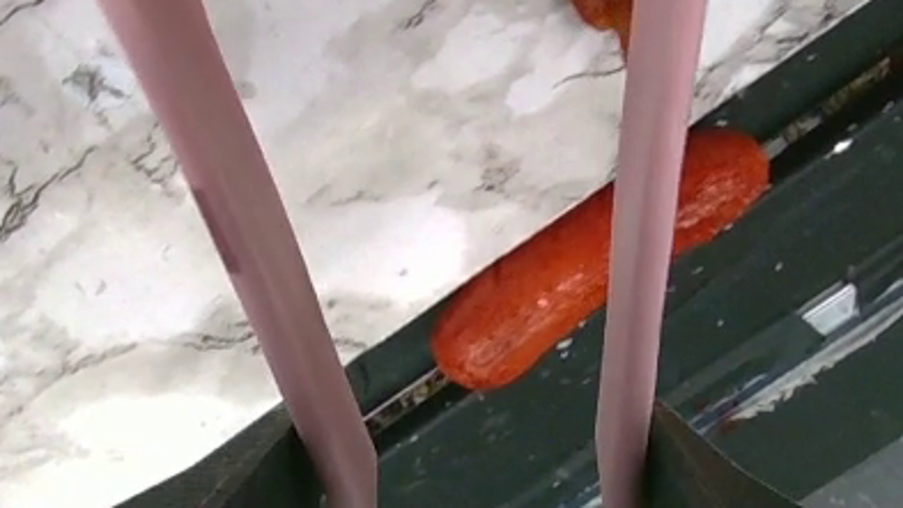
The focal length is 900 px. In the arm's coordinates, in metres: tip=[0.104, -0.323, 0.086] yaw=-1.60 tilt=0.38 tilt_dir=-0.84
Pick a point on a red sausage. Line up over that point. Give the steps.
Red sausage: pixel (538, 293)
Going straight down, the gripper lands at: (398, 209)
Gap right in the picture ~ 0.031 m
Gap up in the picture ~ -0.024 m
Picture right, in the arm's axes = (cos(yaw), sin(yaw)) = (cos(-1.60), sin(-1.60)) = (-0.029, -1.000)
Picture up, in the arm's axes = (-sin(yaw), cos(yaw)) = (1.000, -0.029)
Move = gap right * picture right + gap up * picture up = 0.031 * (-0.029, -1.000) + (-0.024) * (1.000, -0.029) = (-0.025, -0.030) m
New position = tip + move = (0.104, -0.323) + (-0.025, -0.030) = (0.079, -0.353) m
Distance to move = sqrt((-0.025)**2 + (-0.030)**2) = 0.039 m
Lined up before moving (within 0.02 m)? 0.039 >= 0.02, so no
